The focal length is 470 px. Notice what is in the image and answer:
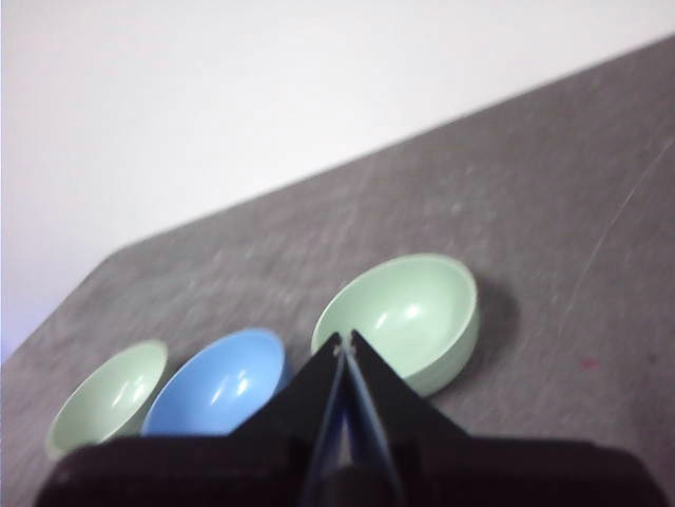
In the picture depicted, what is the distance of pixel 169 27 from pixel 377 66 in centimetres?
33.5

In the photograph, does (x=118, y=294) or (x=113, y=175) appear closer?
(x=118, y=294)

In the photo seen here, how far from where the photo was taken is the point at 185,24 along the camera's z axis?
0.75 metres

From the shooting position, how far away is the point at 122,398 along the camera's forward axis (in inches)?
20.74

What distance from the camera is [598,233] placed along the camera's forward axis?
1.329 ft

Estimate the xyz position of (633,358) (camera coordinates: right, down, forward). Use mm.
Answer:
(183, 68, 305)

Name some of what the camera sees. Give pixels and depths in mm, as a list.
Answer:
- blue bowl [216, 386]: 458 mm

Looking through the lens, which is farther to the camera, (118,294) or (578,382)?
(118,294)

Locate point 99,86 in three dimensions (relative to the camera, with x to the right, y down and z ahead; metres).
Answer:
(-0.430, -0.290, 0.836)

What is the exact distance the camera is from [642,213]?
0.40 metres

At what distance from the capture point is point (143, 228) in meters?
1.01

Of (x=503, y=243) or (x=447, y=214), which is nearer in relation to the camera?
(x=503, y=243)

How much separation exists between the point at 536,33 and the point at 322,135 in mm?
353

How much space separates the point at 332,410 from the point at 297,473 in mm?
34

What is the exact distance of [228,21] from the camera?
2.393 ft

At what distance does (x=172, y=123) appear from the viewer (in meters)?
0.85

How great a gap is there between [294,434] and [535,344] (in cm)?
31.0

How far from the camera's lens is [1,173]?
0.98 m
